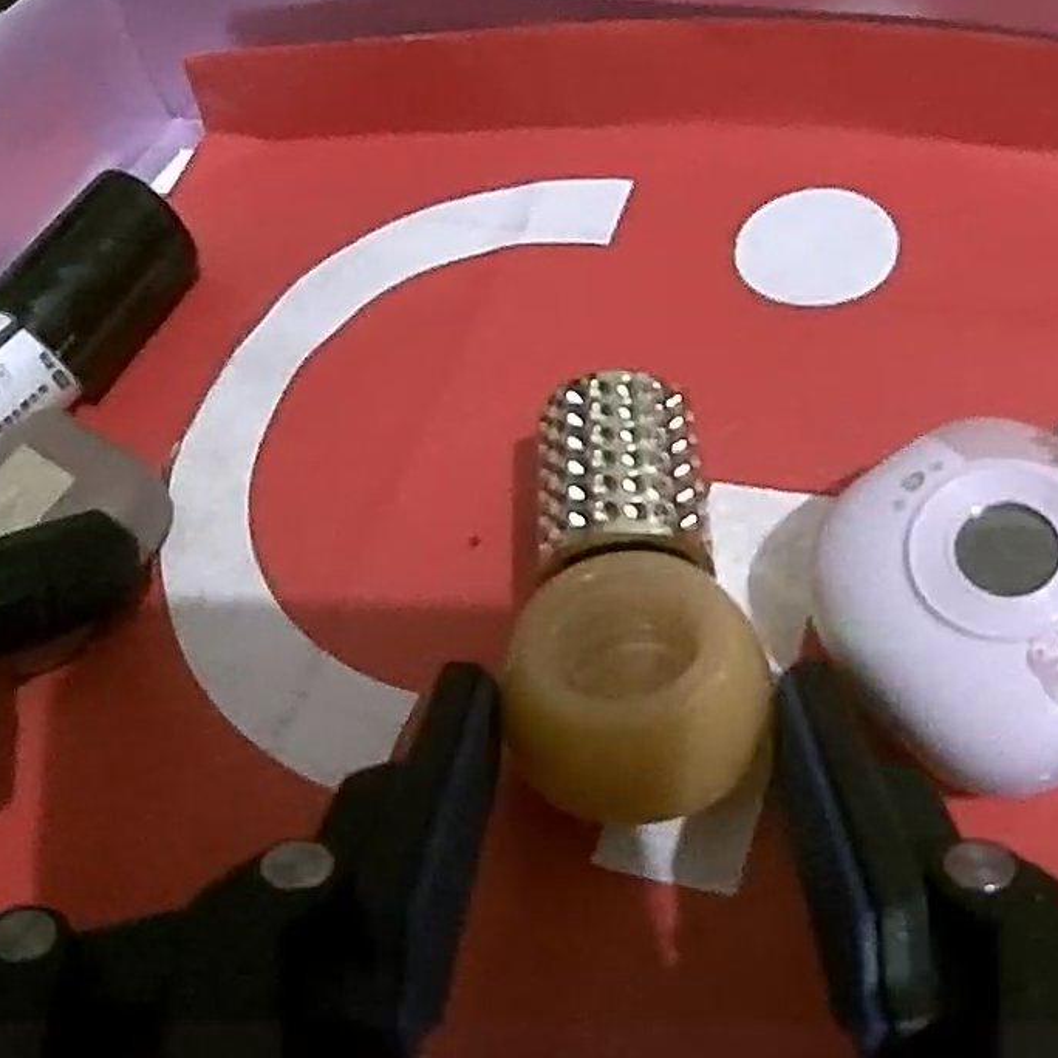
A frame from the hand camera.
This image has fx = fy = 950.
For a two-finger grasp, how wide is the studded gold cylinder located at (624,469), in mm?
24mm
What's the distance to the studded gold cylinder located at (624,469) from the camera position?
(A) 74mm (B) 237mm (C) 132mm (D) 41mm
(C)
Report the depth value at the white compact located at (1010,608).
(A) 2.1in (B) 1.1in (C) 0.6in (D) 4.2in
(D)
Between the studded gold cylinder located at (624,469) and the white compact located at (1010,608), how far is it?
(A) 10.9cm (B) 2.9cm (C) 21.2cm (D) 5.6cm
(D)
